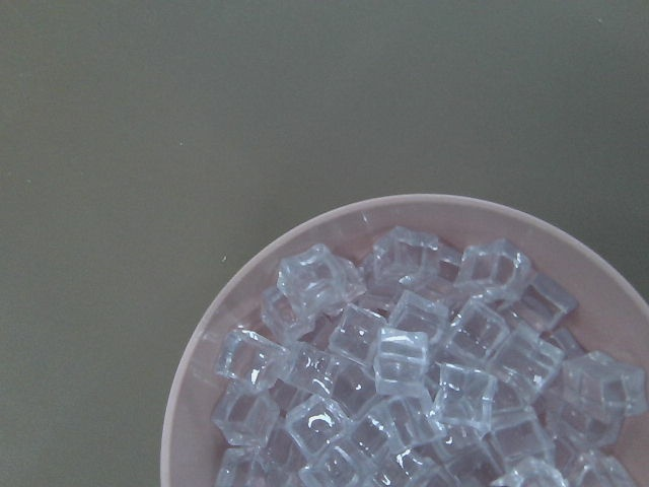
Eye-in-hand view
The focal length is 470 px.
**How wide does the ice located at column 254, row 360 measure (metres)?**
0.021

